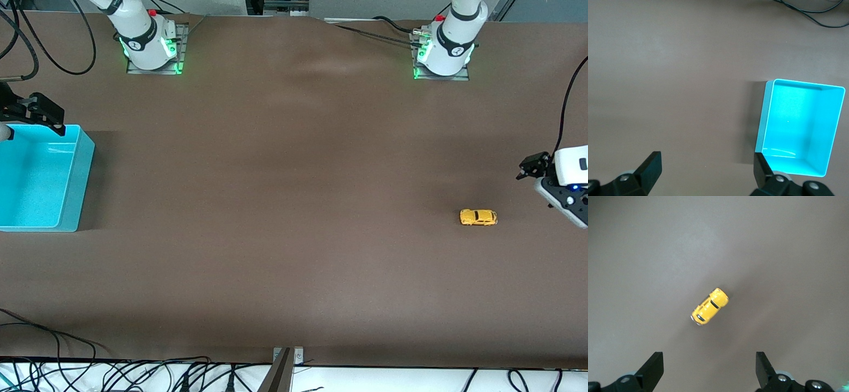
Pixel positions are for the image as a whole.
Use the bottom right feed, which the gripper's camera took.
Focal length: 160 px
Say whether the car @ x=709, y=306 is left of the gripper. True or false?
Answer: True
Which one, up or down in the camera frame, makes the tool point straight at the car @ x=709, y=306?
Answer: Up
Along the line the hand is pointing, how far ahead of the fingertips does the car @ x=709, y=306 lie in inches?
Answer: 9.3 inches
